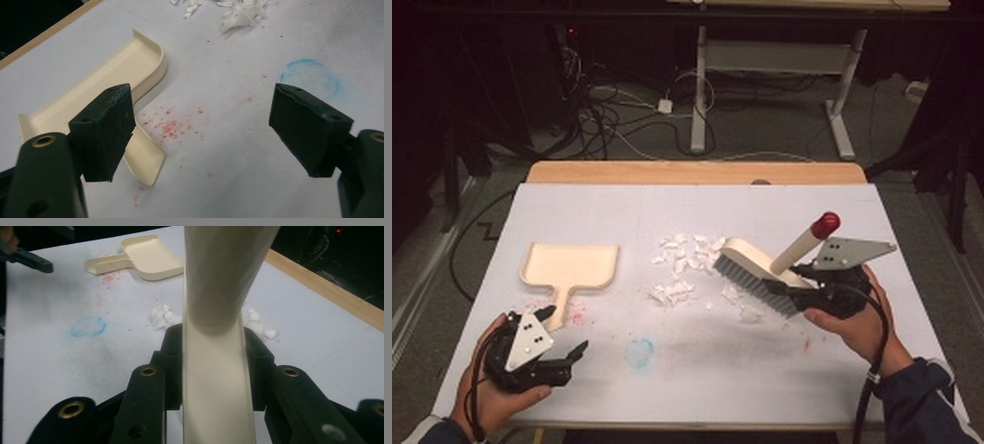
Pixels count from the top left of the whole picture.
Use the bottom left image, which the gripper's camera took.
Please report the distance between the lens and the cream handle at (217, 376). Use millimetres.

Roughly 82 millimetres.

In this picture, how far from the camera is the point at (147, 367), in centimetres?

Roughly 7.5 centimetres.

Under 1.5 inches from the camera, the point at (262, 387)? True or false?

False.

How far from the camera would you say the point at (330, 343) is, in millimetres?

Roughly 289 millimetres.

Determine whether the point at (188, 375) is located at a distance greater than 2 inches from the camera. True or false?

True.

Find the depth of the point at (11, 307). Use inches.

Roughly 12.4 inches.

